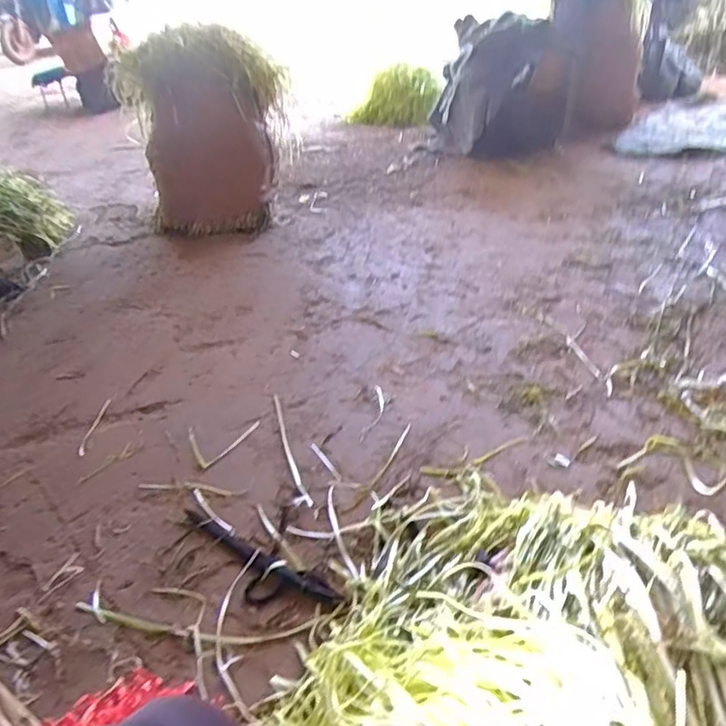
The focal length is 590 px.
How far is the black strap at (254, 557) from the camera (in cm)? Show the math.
Opposite edges: (187, 520), (340, 603)
True size ≈ 28.4 cm
Size in the image = √((340 - 187)² + (603 - 520)²) = 174 px
Depth = focal length · true size / size in the image = 590 · 28.4 / 174 = 96.3 cm
